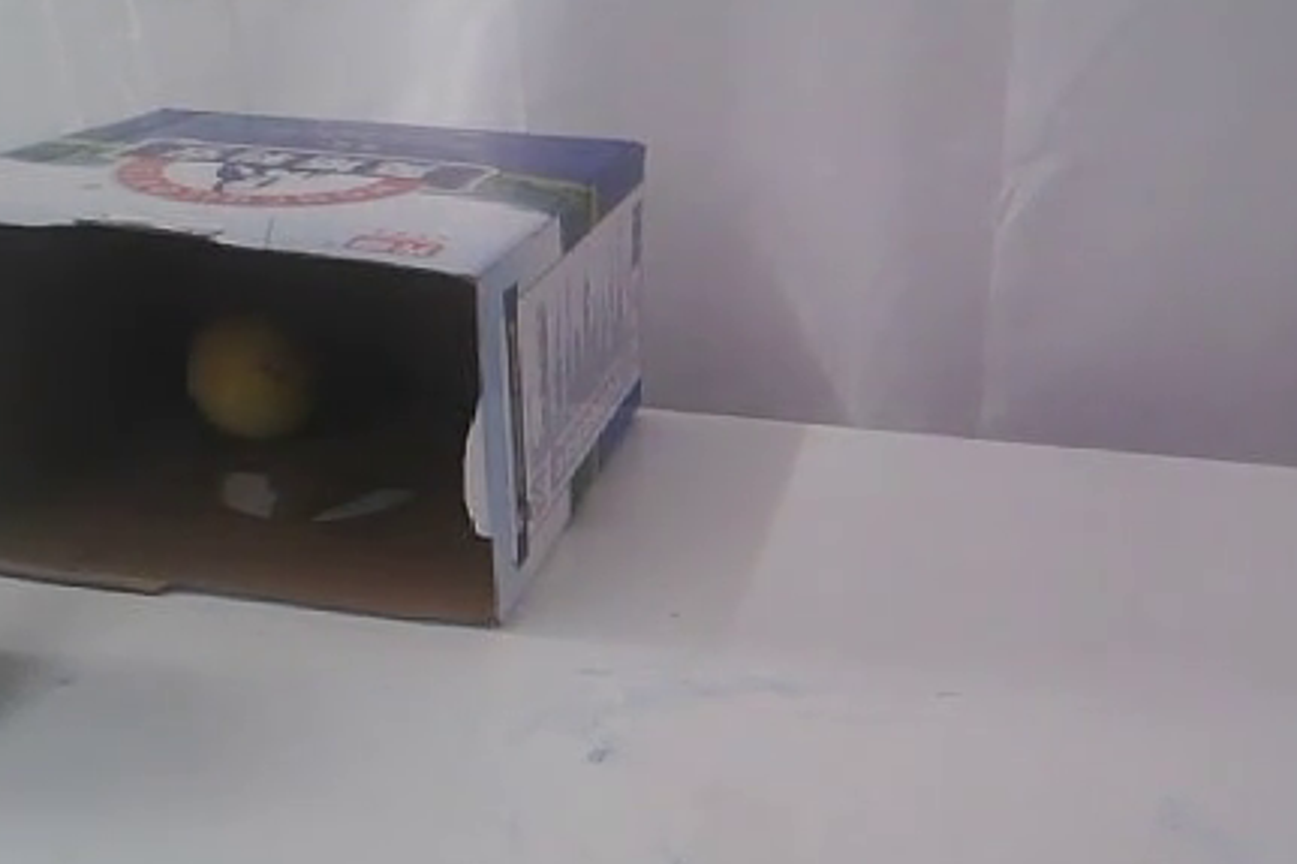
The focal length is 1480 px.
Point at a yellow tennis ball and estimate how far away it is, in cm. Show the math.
Pixel: (251, 374)
Opposite edges: (188, 377), (314, 377)
Apparent size = 314 − 188 = 126 px
Physical size ≈ 5.6 cm
Depth = focal length × physical size ÷ apparent size = 1480 × 5.6 ÷ 126 = 65.8 cm
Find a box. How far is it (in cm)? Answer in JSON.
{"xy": [452, 275], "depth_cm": 47.6}
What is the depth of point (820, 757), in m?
0.479
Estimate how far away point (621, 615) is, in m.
0.557
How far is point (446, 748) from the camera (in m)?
0.478
